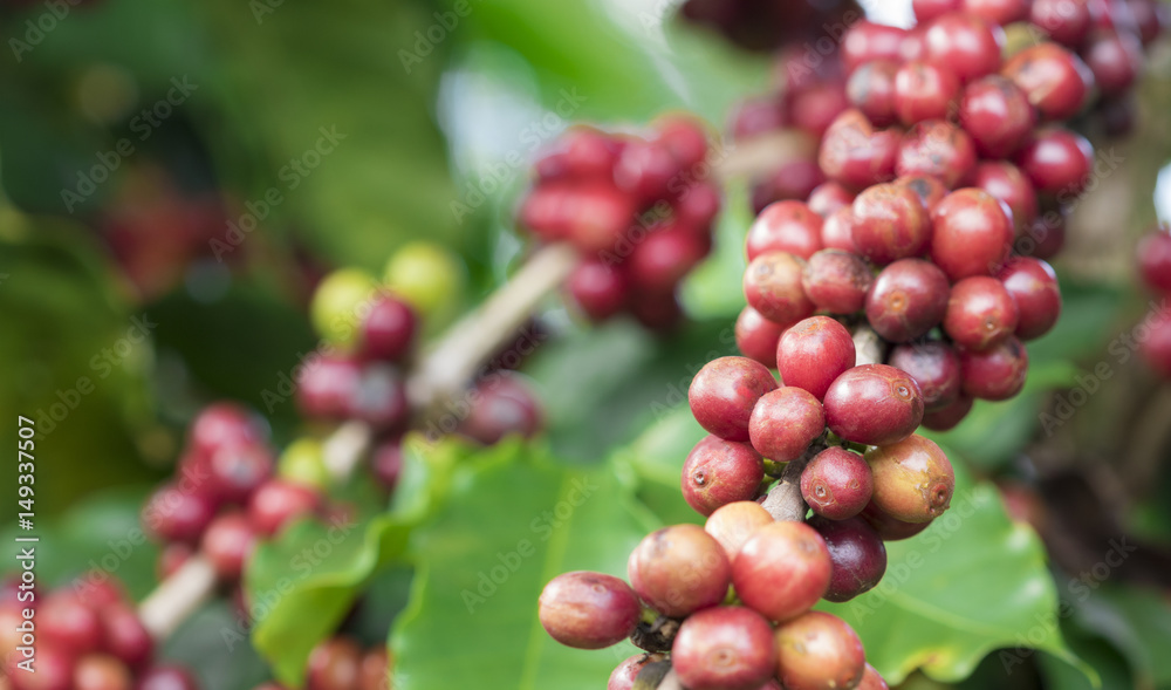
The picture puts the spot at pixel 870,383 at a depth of 21.1 centimetres.
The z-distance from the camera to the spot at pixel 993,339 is 23.9 centimetres.
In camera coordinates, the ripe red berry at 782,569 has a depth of 19.2 centimetres.
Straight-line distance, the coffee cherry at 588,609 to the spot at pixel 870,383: 5.3 centimetres.
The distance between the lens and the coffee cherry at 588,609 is 20.0 centimetres.
